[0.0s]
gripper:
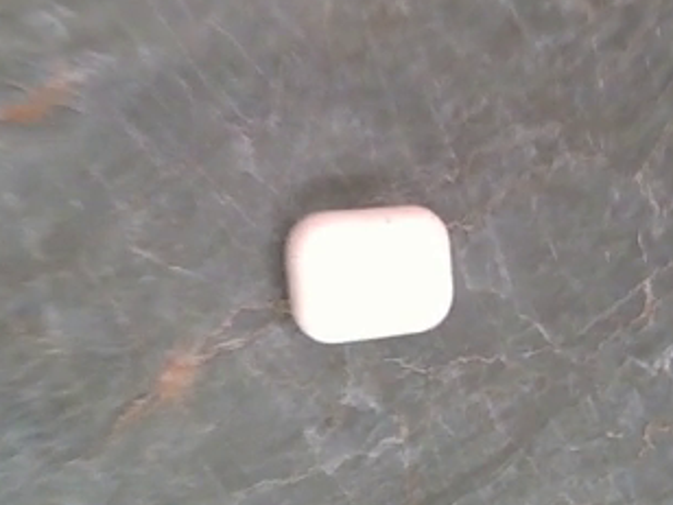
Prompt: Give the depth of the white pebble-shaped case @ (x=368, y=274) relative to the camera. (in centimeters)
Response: 28.7 cm.

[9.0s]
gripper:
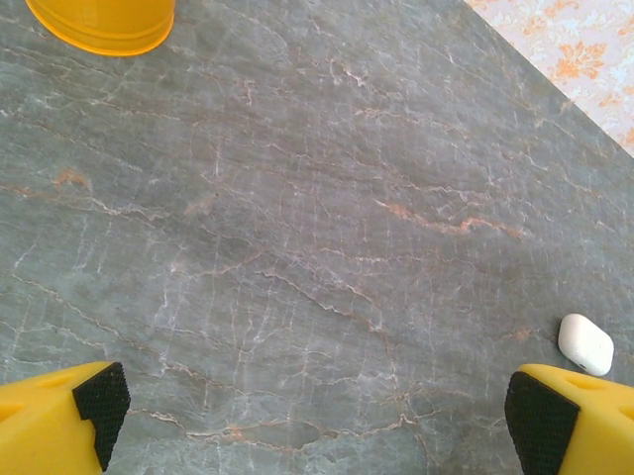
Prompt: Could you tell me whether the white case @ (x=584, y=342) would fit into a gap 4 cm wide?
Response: No.

